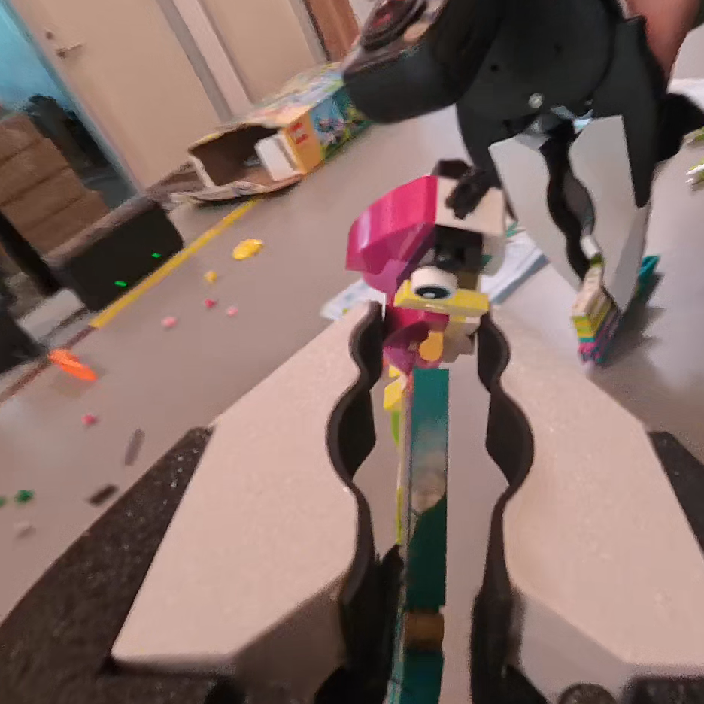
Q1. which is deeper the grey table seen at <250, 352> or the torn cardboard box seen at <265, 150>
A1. torn cardboard box

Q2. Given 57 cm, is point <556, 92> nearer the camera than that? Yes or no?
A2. Yes

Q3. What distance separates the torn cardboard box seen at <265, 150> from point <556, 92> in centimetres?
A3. 53.2

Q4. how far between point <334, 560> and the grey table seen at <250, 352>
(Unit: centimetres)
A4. 38.8

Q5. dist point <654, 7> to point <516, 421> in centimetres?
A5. 22.7

